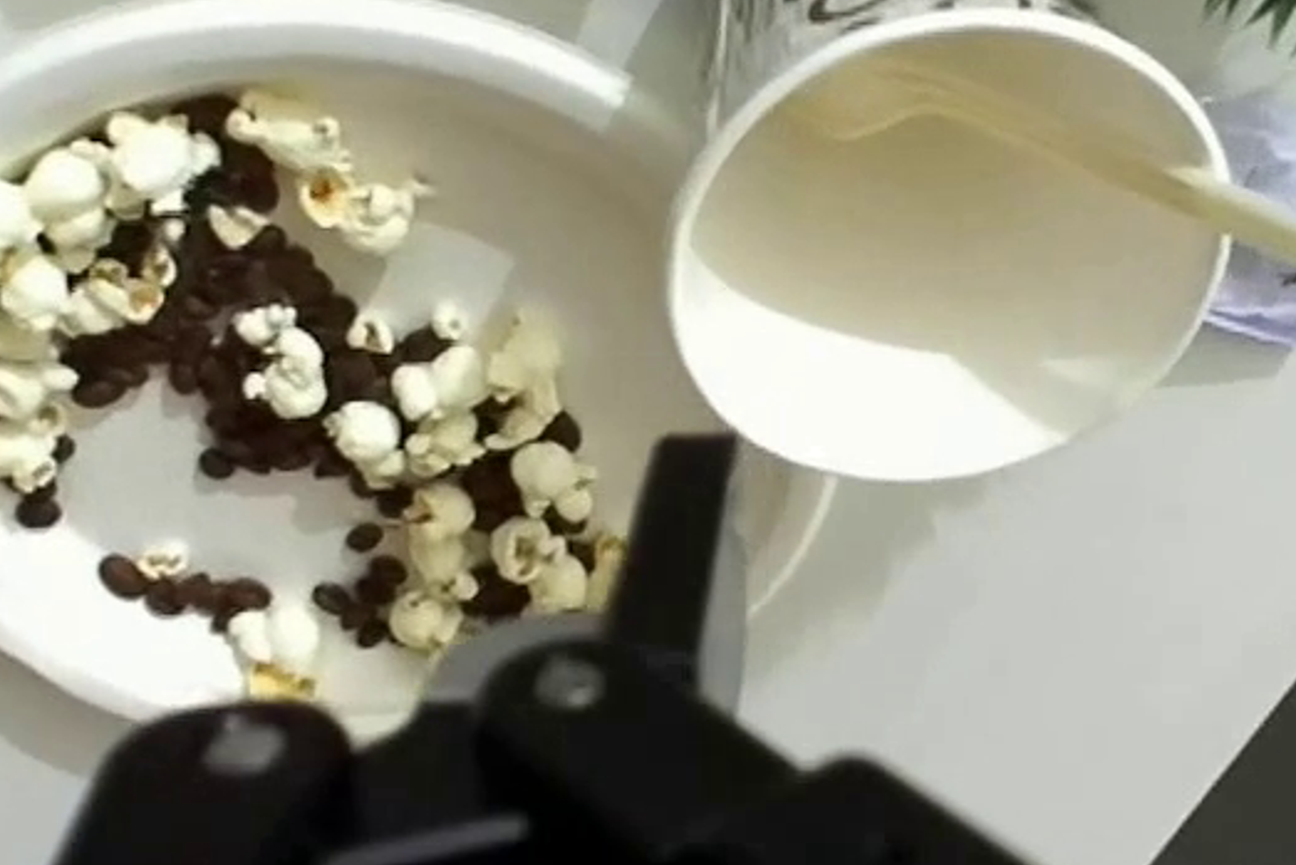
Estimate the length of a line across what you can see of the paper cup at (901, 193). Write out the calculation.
Real span ≈ 8.4 cm
Edge pixels: (694, 379), (1099, 18)
Apparent span = √((1099 - 694)² + (379 - 18)²) = 543 px
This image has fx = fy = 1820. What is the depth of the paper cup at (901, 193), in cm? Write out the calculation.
Depth = focal length × real span / apparent span = 1820 × 8.4 / 543 = 28.2 cm
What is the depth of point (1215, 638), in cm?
51.4
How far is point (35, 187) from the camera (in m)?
0.35
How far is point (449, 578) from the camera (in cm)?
44.1
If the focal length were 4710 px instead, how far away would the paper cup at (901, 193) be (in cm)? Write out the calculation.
Depth = focal length × real span / apparent span = 4710 × 8.4 / 543 = 72.9 cm
